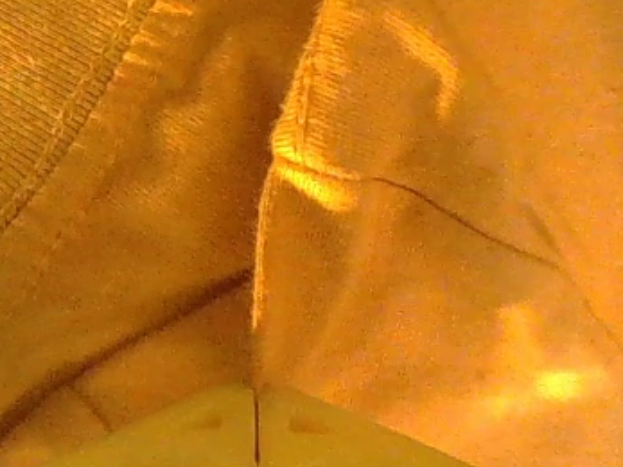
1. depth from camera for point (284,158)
Somewhere near 9.6 centimeters.
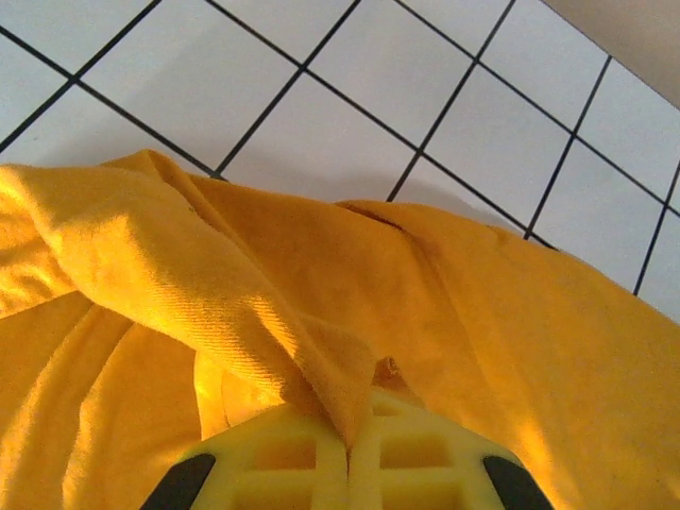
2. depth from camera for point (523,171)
Somewhere near 31.7 centimeters.
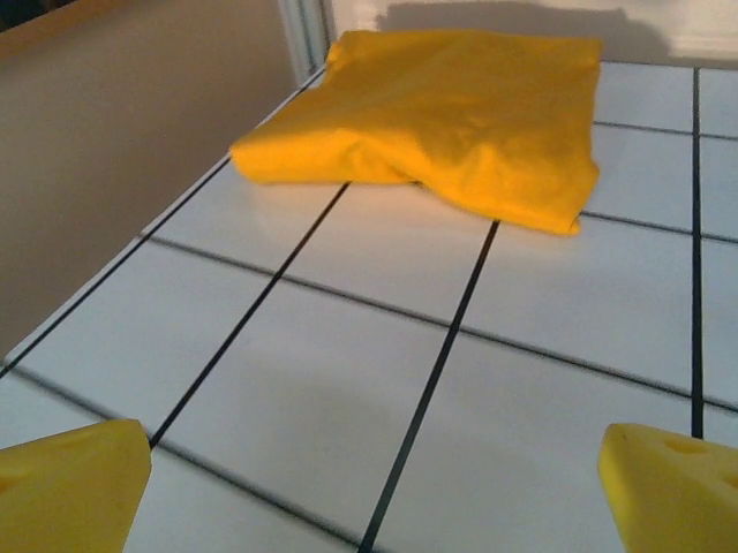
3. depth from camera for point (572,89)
Somewhere near 28.1 centimeters.
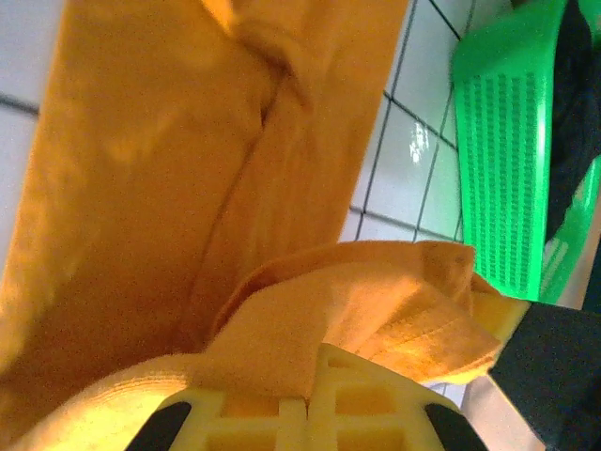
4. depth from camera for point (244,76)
Somewhere near 21.2 centimeters.
